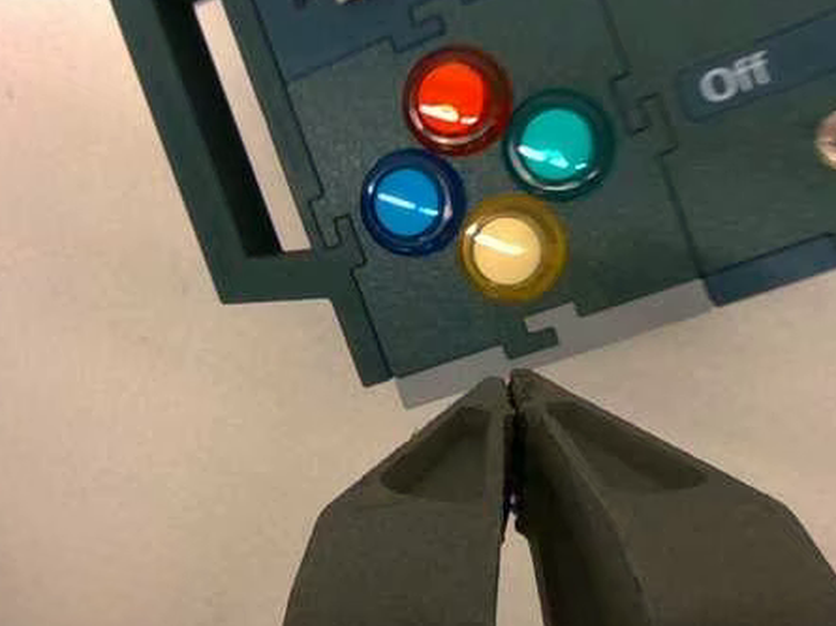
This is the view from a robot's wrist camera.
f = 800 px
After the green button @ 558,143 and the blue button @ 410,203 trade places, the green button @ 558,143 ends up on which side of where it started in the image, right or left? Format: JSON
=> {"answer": "left"}
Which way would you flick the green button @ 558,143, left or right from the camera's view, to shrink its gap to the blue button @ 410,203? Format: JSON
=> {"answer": "left"}
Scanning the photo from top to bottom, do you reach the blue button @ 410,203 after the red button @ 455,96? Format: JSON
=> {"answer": "yes"}
